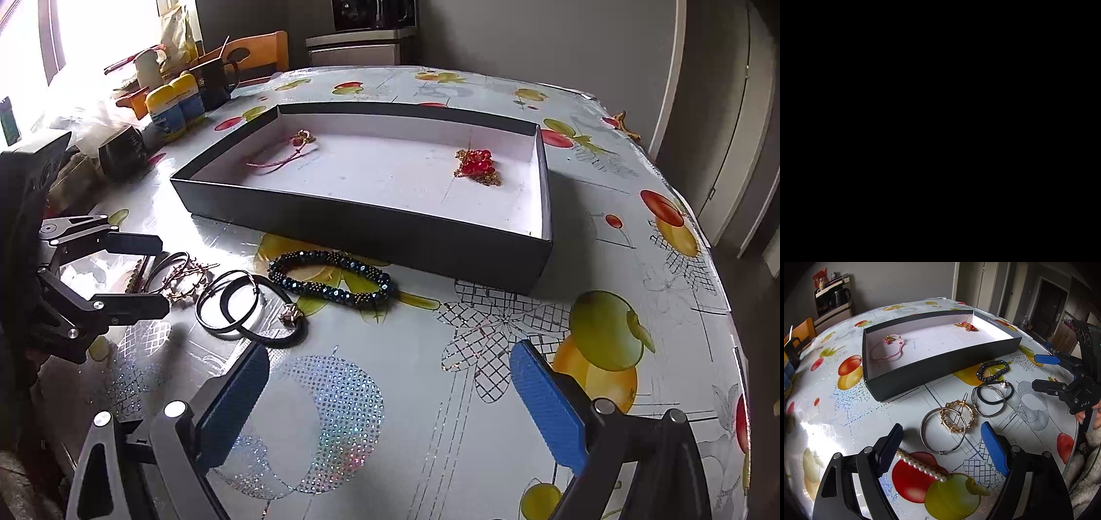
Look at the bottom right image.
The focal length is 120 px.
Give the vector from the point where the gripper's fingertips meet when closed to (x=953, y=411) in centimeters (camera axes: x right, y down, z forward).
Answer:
(1.2, -1.4, 0.8)

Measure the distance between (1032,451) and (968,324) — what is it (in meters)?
0.301

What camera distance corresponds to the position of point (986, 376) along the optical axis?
17.9cm

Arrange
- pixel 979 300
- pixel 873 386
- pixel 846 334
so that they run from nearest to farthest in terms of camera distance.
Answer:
pixel 873 386 < pixel 846 334 < pixel 979 300

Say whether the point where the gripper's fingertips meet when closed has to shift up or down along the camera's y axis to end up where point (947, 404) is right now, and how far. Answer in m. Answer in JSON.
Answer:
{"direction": "up", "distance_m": 0.022}

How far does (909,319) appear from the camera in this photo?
0.745 ft

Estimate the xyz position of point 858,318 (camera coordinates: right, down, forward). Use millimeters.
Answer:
(-369, -327, 362)

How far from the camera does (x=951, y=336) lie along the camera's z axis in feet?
0.788

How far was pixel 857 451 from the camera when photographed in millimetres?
99

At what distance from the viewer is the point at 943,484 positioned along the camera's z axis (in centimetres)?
9.0

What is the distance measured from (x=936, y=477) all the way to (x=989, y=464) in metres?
0.054

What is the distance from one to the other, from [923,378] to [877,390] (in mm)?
57

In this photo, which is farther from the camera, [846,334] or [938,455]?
[846,334]

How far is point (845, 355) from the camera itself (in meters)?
0.200

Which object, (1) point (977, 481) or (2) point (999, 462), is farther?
(1) point (977, 481)

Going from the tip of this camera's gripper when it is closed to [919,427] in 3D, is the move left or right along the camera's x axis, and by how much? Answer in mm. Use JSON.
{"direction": "left", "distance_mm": 24}

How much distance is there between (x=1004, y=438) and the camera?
83 mm

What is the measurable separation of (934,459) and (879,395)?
93 mm

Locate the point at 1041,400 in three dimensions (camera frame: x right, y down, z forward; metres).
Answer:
(0.169, 0.012, 0.157)

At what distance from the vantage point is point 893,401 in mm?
141

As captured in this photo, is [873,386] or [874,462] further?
[873,386]

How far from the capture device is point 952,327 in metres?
0.272

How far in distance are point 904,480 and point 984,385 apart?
0.151 meters

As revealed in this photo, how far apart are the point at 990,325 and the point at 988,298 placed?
7.190 feet

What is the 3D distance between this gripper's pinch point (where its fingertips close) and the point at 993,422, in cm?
6.0

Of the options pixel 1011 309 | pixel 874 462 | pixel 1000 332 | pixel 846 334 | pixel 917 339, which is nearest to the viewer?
pixel 874 462

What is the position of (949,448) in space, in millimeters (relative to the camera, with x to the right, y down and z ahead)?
(7, 54, 113)
